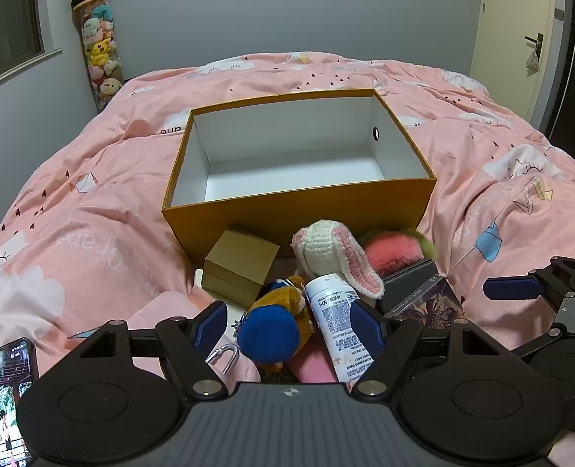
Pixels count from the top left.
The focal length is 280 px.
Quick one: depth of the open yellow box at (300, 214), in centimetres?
29 cm.
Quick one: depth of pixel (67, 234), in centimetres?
23 cm.
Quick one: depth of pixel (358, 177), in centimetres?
43 cm.
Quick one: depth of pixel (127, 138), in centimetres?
53 cm.
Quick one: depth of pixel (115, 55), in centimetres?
152 cm.
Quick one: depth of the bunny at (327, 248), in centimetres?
25 cm.
